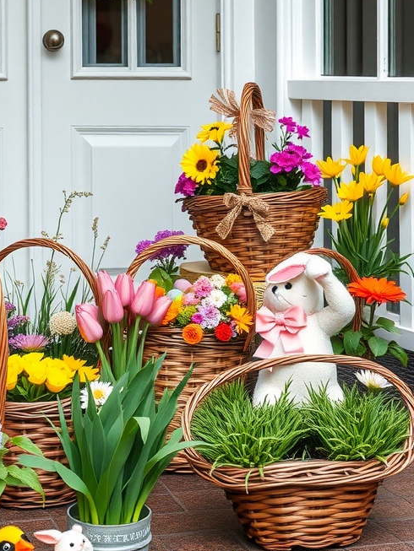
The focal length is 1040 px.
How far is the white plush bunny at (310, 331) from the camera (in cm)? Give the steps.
Opposite edges: (308, 252), (302, 402)
Real size ~ 33.4 cm
Apparent size = sqrt((308 - 302)**2 + (402 - 252)**2) = 150 px
Distance = focal length * real size / apparent size = 1040 * 33.4 / 150 = 231.6 cm
